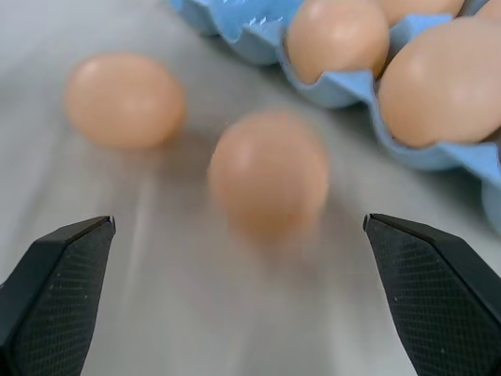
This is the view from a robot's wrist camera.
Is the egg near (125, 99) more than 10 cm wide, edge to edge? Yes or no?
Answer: no
